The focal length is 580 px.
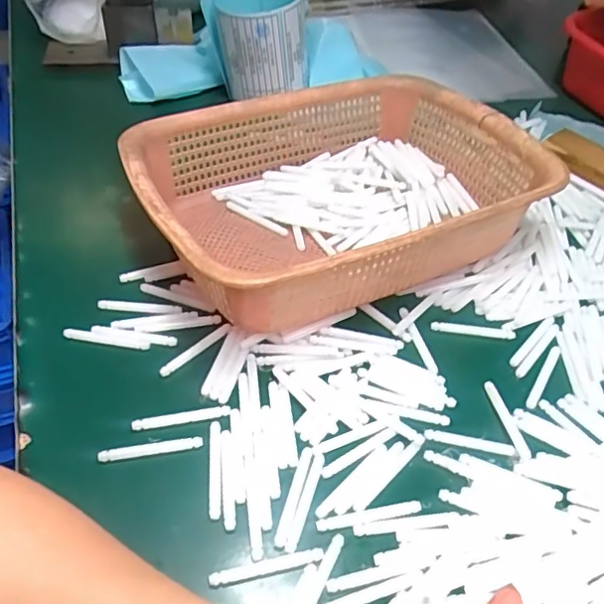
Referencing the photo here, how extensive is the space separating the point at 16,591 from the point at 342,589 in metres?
0.148

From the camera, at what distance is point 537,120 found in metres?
0.596

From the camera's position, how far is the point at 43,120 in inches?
23.66

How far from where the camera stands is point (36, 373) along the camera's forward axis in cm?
36.9

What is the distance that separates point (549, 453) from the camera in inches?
13.52

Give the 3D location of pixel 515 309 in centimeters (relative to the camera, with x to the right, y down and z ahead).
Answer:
(15.3, 0.5, 42.0)

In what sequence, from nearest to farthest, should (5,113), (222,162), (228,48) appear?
(222,162)
(228,48)
(5,113)

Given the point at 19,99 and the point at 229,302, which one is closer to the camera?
the point at 229,302

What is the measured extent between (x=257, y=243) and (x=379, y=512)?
222 millimetres

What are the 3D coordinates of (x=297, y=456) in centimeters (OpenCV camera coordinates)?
(-0.3, 8.9, 33.8)

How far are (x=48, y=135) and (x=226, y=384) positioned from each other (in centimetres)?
37.4

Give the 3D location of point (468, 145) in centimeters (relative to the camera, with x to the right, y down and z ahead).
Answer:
(13.9, -13.0, 48.7)

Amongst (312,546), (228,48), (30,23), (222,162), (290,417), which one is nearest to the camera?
(312,546)

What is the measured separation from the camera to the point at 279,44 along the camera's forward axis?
554mm

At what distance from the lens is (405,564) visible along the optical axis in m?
0.297

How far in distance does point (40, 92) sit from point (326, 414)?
0.494m

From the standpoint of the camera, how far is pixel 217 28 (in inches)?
22.63

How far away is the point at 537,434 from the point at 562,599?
0.095 m

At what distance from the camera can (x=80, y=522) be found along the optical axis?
0.888ft

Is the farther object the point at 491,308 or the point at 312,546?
the point at 491,308

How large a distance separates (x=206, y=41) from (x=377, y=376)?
44.0 cm

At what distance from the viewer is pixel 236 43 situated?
0.556m

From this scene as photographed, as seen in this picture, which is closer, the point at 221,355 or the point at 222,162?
the point at 221,355
